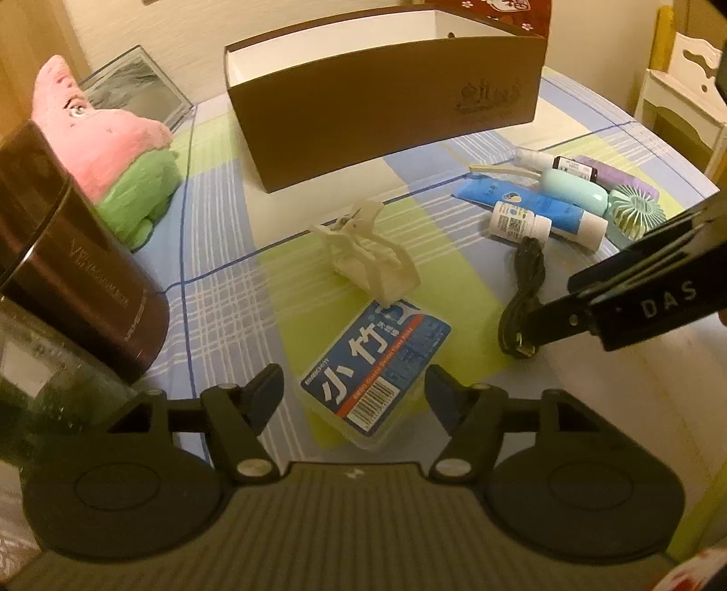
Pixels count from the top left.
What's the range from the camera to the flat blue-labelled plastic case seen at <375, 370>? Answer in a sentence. It's about 17.0 cm away.
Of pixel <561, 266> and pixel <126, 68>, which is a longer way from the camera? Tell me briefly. Pixel <126, 68>, I'd say.
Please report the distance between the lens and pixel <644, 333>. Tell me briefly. 8.9 cm.
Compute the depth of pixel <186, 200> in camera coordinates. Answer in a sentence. Pixel <186, 200> sits about 34.0 cm away.
